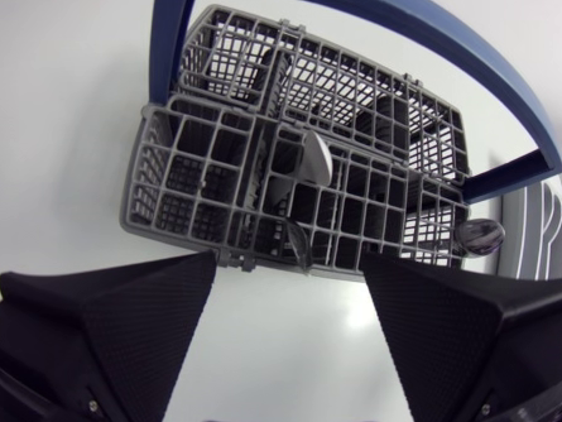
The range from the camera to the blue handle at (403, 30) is 6.3 centimetres.
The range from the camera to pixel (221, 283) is 24.2 centimetres.
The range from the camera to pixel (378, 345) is 27.8 centimetres.
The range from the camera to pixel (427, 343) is 6.5 centimetres.
